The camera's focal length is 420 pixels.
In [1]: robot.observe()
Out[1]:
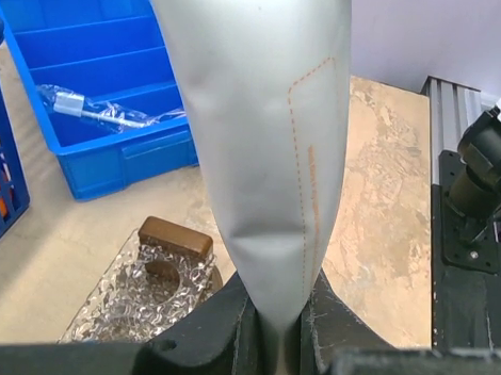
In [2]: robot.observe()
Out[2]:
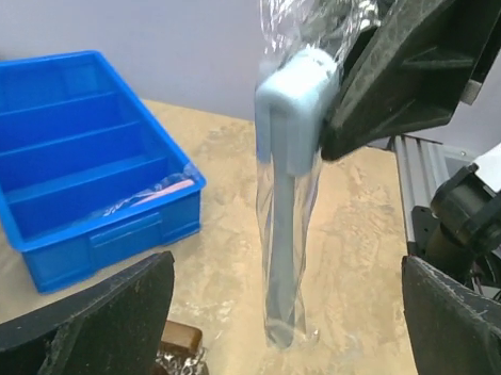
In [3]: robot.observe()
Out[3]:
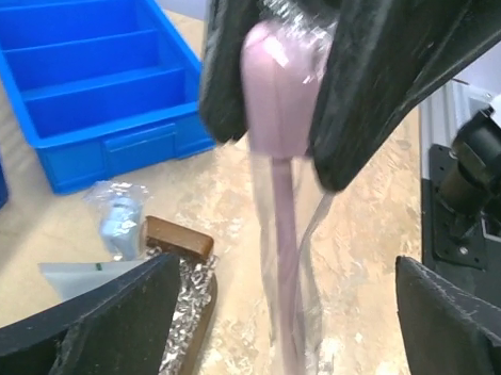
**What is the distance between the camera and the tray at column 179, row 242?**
327 mm.

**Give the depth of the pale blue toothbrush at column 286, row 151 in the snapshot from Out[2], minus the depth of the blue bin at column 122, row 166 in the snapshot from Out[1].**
-348 mm.

